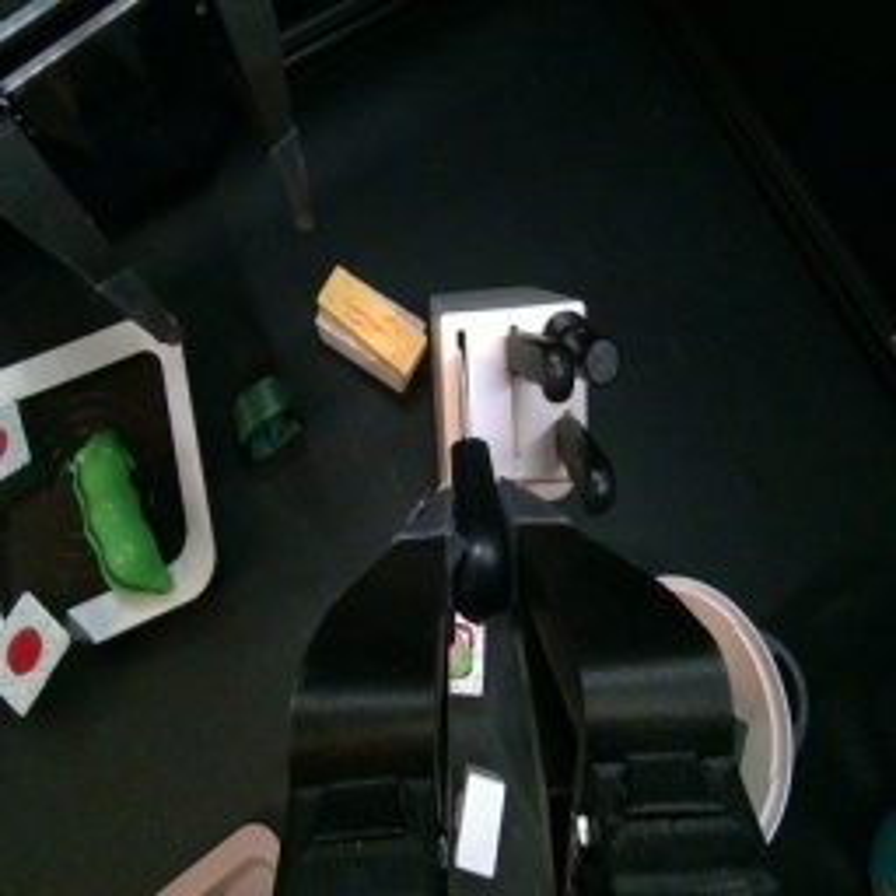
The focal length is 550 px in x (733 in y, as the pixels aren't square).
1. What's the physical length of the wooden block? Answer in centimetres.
7.6 cm
